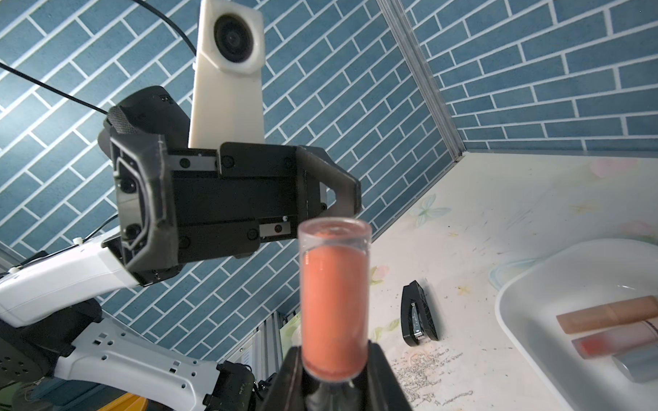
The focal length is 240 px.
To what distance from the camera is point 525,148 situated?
582 millimetres

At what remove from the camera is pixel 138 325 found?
0.608 metres

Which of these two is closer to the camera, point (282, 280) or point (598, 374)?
point (598, 374)

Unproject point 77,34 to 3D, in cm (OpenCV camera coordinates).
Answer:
(-48.4, -30.6, 48.2)

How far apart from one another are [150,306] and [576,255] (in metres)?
0.845

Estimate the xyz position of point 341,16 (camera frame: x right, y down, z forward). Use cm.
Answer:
(3.2, -42.9, 61.5)

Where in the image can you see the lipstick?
(333, 302)

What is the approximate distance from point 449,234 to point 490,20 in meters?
0.393

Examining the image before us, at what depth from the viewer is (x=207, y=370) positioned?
0.368 metres

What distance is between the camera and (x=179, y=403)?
336mm

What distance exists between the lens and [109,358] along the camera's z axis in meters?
0.301

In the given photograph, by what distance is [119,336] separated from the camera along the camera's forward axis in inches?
12.79

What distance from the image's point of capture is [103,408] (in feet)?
2.068

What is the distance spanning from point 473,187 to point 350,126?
0.338 m

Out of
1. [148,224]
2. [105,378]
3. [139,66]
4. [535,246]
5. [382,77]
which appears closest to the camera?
[148,224]

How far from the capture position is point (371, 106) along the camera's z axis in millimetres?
680

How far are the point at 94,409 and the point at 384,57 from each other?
1.162 meters

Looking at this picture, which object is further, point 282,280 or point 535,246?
point 282,280
